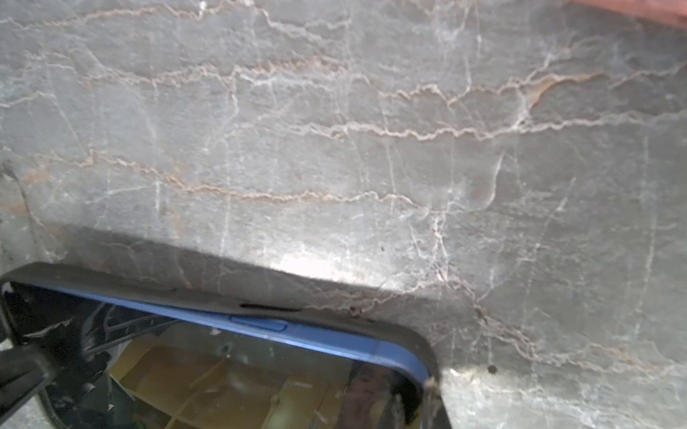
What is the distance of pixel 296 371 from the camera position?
117 mm

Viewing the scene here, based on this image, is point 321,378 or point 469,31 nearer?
point 469,31

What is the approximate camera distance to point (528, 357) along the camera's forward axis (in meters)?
0.092

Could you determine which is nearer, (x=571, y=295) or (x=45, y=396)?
(x=571, y=295)

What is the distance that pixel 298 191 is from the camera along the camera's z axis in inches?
4.16

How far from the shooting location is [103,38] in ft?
0.383

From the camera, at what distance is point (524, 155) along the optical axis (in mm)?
79

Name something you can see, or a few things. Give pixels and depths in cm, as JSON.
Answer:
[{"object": "pink case", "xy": [676, 5], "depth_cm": 5.5}, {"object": "black phone case", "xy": [139, 285], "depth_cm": 13.4}]

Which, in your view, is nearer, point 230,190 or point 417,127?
point 417,127

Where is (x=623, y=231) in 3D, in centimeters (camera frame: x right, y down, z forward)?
(7.0, 0.4, 7.4)

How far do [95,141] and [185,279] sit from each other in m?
0.049

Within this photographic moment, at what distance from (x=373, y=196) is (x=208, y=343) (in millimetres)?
75

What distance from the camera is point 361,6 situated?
0.086m

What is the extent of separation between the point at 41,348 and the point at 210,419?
60mm

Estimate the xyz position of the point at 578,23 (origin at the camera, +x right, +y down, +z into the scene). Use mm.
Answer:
(53, -40, 69)

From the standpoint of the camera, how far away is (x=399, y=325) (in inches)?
4.11

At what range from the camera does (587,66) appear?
0.070m

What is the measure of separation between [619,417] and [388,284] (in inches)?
3.02
